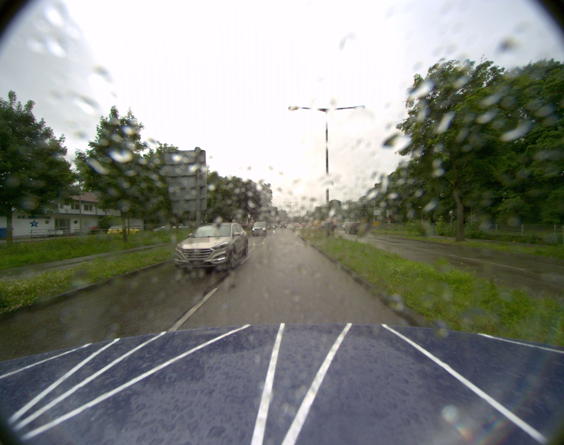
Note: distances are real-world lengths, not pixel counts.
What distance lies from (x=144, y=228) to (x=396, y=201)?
193ft

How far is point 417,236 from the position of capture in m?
20.8

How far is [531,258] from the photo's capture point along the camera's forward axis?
9006mm

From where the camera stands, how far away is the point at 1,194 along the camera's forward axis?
12998mm

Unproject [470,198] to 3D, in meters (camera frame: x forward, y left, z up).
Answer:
(26.88, -25.41, 3.58)

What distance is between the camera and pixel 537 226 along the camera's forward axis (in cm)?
2205

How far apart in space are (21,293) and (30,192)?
14758 millimetres

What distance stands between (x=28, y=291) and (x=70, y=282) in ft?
2.60

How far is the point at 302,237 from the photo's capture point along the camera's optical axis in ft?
61.5

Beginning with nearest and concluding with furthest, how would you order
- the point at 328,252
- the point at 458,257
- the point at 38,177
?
the point at 328,252 < the point at 458,257 < the point at 38,177

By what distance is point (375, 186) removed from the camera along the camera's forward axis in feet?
212

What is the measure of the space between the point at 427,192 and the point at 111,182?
171 feet

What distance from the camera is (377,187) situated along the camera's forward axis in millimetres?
64850

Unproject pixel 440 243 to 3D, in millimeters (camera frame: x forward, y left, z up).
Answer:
(14897, -11874, -1373)

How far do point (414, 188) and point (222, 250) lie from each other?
49.1 m

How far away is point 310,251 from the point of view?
36.3 feet

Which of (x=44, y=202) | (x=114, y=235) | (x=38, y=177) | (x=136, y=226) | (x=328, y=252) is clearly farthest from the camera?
(x=136, y=226)

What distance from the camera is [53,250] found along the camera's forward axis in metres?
10.4

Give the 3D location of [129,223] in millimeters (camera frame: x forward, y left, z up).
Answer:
(39515, 30718, 258)

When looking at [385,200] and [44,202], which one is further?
[385,200]

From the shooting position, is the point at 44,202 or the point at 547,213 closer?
the point at 44,202

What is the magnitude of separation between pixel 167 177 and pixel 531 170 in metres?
36.0

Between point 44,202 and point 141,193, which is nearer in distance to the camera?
point 141,193
